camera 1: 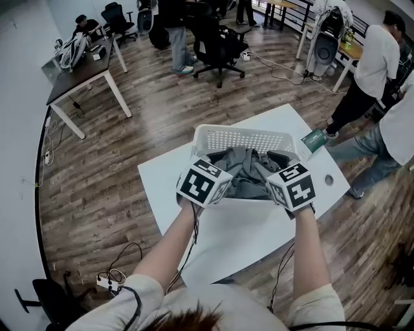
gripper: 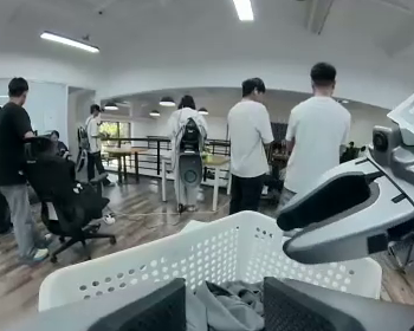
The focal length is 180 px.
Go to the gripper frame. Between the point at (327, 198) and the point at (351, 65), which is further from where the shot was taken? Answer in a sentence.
Of the pair the point at (351, 65) and the point at (327, 198), the one farther out is the point at (351, 65).
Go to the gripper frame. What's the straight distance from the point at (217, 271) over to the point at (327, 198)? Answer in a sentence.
The vector from the point at (217, 271) to the point at (327, 198) has a length of 9.7in.
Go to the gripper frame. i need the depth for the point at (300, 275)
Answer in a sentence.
The distance between the lens and the point at (300, 275) is 10.0in.
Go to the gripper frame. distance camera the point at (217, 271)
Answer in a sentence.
The estimated depth of the point at (217, 271) from the camera is 11.9in.
